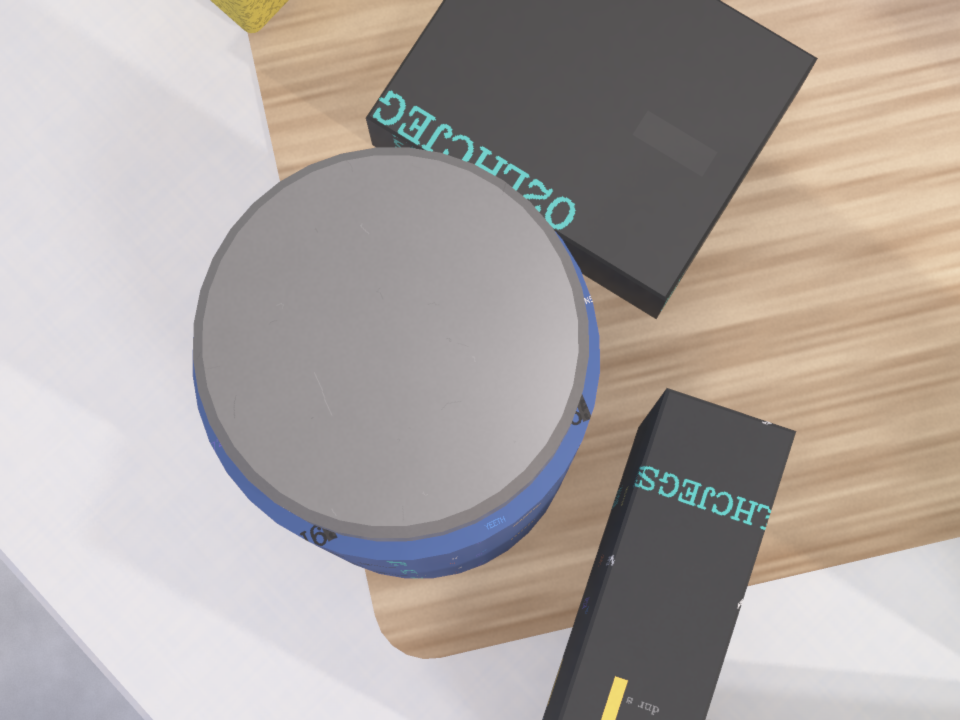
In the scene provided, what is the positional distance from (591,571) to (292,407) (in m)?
0.15

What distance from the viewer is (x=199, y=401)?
0.33 m

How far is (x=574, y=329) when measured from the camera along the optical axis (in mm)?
316

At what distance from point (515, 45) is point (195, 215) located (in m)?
0.10

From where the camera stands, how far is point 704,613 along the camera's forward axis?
0.37 metres

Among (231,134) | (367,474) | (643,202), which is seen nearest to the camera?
(367,474)

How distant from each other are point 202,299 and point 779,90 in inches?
7.17

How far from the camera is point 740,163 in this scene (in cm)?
43.7

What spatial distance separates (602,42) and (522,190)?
1.68 inches

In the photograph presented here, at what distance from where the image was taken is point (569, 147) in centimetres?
43.8

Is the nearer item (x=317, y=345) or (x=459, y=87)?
(x=317, y=345)

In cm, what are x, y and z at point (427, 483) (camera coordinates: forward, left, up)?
(31.2, 0.9, -2.2)

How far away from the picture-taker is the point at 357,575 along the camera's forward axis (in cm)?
45.0

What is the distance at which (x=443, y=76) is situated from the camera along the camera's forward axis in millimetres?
441

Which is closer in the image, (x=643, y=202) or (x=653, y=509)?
(x=653, y=509)

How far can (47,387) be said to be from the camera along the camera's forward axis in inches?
18.01

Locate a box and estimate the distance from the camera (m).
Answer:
(601, 119), 0.439 m

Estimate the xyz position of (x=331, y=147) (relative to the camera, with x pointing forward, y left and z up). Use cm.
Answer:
(46.5, 3.9, 5.6)
